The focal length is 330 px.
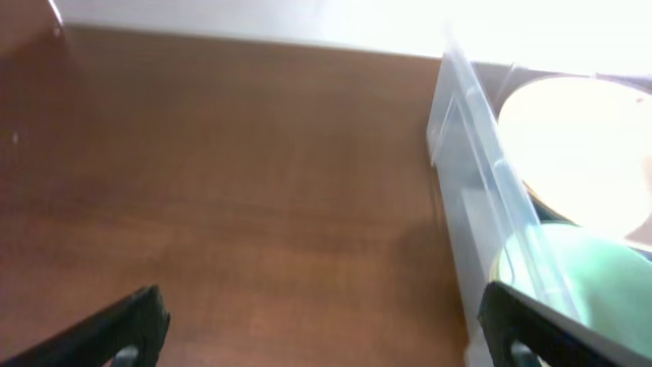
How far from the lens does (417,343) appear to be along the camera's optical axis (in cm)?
24.9

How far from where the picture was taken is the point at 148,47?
56.4 cm

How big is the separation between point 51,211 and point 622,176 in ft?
1.921

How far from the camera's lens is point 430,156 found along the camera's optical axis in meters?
0.399

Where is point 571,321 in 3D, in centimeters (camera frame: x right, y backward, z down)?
(5.1, -6.9, 2.9)

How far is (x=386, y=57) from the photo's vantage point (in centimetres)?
58.0

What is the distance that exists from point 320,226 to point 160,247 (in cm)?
14.5

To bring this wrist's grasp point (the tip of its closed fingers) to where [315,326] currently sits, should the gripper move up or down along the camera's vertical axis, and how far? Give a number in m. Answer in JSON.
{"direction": "down", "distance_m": 0.075}

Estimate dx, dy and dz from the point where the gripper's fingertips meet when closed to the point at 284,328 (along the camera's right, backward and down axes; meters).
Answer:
(-0.031, -0.156, 0.076)

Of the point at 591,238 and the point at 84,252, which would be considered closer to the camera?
the point at 591,238

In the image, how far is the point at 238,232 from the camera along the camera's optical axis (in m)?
0.310

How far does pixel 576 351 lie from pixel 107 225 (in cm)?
35.1

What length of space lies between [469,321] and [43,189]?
0.422 meters

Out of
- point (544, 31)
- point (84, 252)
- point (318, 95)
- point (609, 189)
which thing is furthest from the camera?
point (544, 31)

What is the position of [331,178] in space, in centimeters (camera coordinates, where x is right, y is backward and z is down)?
(0.5, -36.5, -0.6)

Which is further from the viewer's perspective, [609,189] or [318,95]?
[318,95]

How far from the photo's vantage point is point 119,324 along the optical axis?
7.4cm

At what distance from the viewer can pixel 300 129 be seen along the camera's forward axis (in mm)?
424

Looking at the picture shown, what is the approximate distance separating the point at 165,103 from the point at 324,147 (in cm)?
23.1

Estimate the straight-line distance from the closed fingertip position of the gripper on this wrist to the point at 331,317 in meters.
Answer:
0.179

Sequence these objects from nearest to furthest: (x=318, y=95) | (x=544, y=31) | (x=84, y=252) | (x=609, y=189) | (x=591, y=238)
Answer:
(x=591, y=238)
(x=84, y=252)
(x=609, y=189)
(x=318, y=95)
(x=544, y=31)

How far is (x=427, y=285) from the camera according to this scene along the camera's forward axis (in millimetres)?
281

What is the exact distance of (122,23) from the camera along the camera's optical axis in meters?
0.608

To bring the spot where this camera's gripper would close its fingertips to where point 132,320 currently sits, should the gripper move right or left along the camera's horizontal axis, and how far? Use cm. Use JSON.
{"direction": "left", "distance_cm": 4.6}

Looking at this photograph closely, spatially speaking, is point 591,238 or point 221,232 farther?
point 221,232

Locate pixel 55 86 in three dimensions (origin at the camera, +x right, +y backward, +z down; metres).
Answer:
(-0.386, -0.466, -0.140)

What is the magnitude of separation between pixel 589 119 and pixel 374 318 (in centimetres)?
32.6
